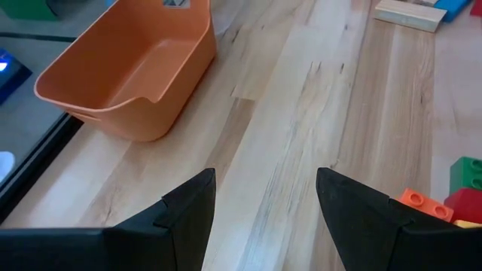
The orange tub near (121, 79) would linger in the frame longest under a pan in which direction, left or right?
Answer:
left
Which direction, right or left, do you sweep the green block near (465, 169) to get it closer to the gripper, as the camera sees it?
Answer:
left
